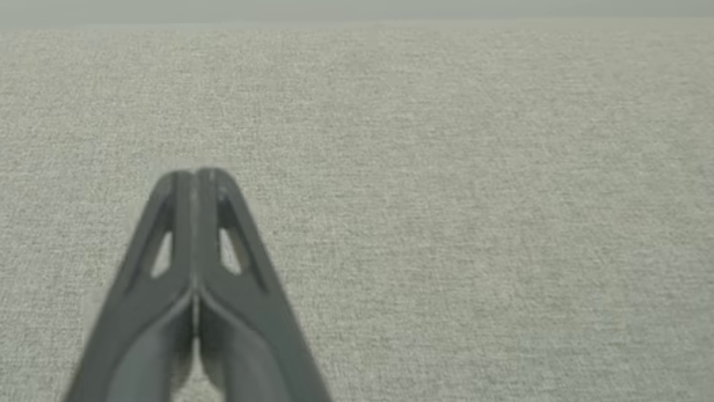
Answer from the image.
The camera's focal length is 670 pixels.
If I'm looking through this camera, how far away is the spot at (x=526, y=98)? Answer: Around 37.2 cm
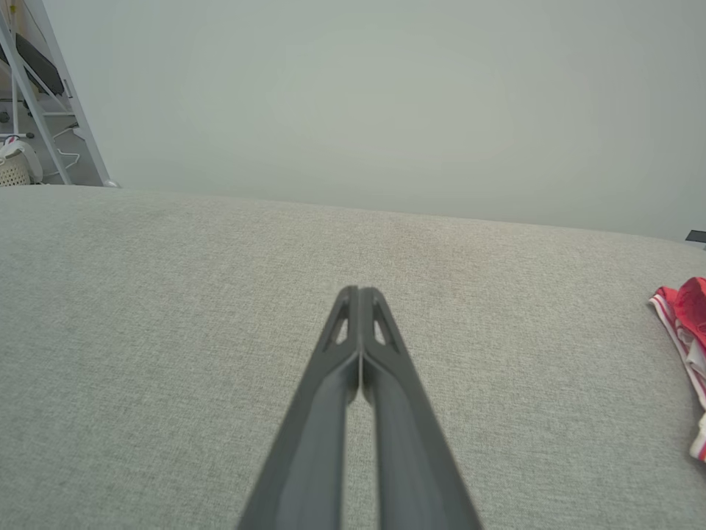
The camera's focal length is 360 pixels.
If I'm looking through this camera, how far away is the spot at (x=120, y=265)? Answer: Around 32.4 cm
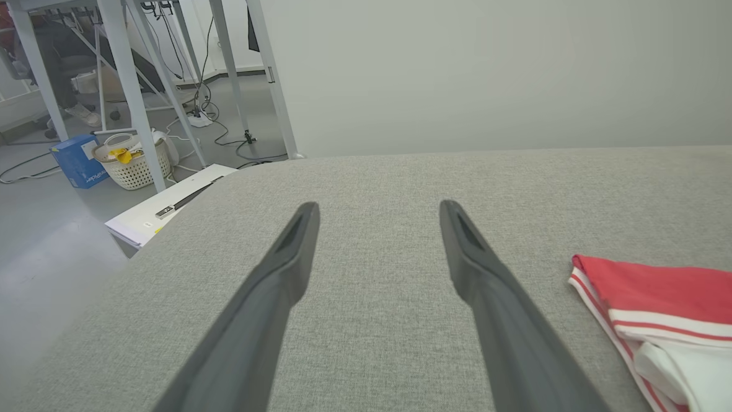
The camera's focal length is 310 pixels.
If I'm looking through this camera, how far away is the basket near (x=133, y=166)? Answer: Around 114.1 cm
